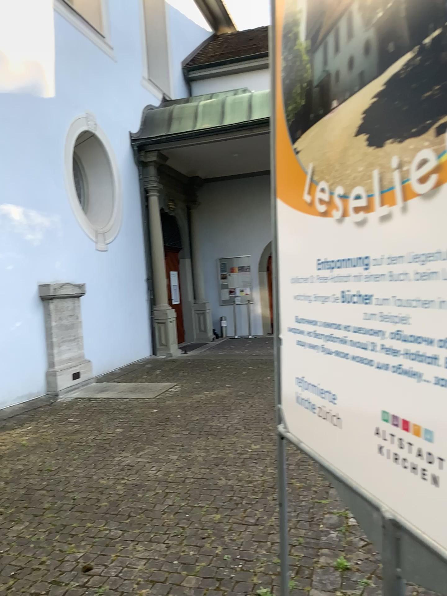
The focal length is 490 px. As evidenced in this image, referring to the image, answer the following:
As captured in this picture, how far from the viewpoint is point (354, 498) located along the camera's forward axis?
826mm

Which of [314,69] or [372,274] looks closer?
[372,274]

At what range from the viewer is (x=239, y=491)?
328cm

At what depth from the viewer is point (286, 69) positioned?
1050 millimetres

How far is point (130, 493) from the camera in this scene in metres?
3.36

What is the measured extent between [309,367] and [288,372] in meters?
0.10

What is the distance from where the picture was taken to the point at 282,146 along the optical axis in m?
1.09

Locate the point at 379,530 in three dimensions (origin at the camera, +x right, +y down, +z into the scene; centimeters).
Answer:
(25, 38, 78)

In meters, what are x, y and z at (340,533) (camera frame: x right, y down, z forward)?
(0.63, 1.29, 2.64)

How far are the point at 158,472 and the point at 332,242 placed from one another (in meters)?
3.26

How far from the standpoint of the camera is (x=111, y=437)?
4.79m

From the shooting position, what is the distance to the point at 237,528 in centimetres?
276

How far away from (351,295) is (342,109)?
317mm

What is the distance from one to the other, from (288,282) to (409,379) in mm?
384

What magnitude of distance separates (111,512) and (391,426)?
277 centimetres

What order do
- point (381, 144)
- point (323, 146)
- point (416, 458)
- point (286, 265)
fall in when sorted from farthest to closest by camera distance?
point (286, 265)
point (323, 146)
point (381, 144)
point (416, 458)

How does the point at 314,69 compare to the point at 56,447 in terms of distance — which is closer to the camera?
the point at 314,69

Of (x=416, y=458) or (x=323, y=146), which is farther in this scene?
(x=323, y=146)

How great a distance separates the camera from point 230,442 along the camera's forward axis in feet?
14.4

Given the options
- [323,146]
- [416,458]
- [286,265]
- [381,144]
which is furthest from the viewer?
[286,265]

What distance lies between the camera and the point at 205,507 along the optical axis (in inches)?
120

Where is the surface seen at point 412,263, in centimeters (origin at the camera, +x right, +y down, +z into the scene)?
(27, -4, 72)

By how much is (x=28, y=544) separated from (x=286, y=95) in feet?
8.98
